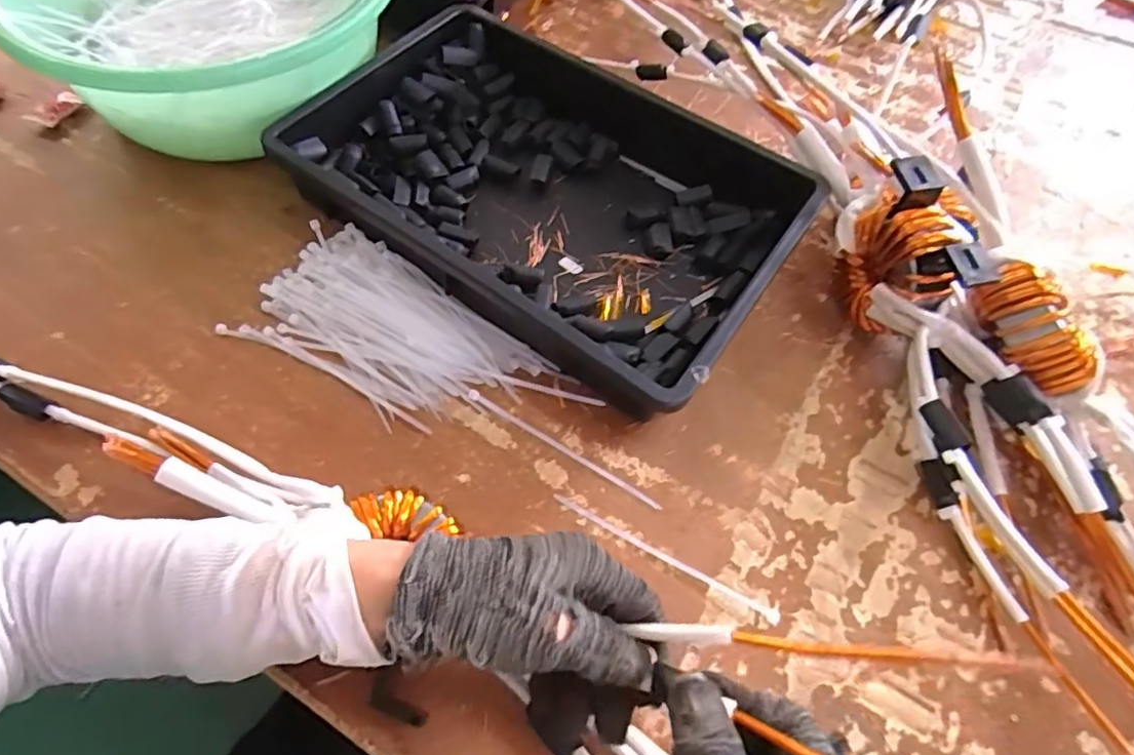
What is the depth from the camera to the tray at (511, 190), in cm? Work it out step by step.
Edges: (294, 111), (700, 385)
Real size parallel to the image plane ≈ 39.1 cm
Size in the image = √((700 - 294)² + (385 - 111)²) = 490 px
Focal length ≈ 620 px
Distance = focal length × real size / size in the image = 620 × 39.1 / 490 = 49.5 cm
